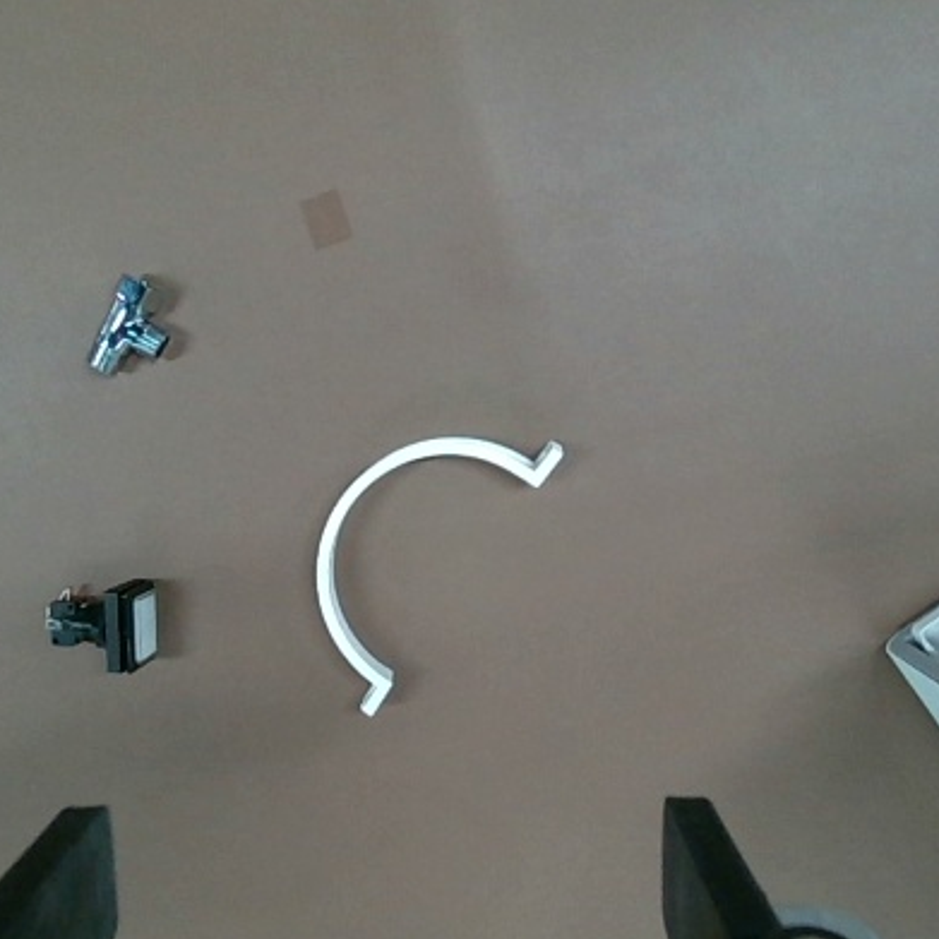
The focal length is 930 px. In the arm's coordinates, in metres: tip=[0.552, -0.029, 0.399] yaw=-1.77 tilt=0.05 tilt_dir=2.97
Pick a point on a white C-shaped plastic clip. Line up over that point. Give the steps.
White C-shaped plastic clip: at (435, 447)
Spot straight below the gripper: (434, 483)
Offset right in the image ≈ 0.002 m
Offset up in the image ≈ 0.023 m
Image right, in the arm's axes = (cos(yaw), sin(yaw)) = (cos(-1.77), sin(-1.77)) = (-0.198, -0.980)
Image up, in the arm's axes = (-sin(yaw), cos(yaw)) = (0.980, -0.198)
Move = offset right × image right + offset up × image up = 0.002 × (-0.198, -0.980) + 0.023 × (0.980, -0.198) = (0.022, -0.007) m
Target = tip + move = (0.552, -0.029) + (0.022, -0.007) = (0.574, -0.036) m
Distance to move = √(0.022² + (-0.007)²) = 0.023 m
Lined up before moving (within 0.02 m)? 0.023 ≥ 0.02, so no
